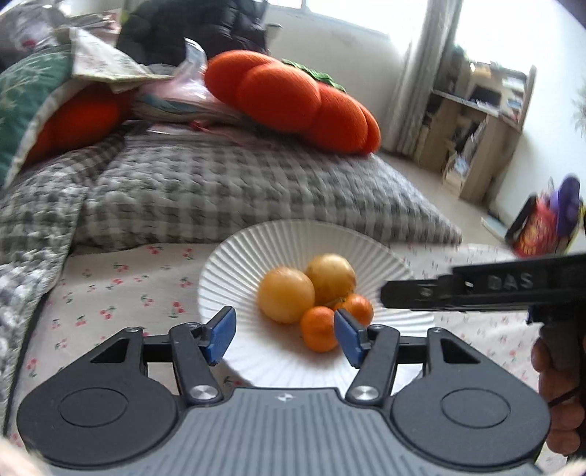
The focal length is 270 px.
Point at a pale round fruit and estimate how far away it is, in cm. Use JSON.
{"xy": [285, 294], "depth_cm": 22.2}
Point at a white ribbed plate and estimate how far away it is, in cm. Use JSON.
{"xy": [267, 352], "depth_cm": 19.8}
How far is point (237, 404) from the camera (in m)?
0.056
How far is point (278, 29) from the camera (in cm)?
76.6
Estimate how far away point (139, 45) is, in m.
0.674
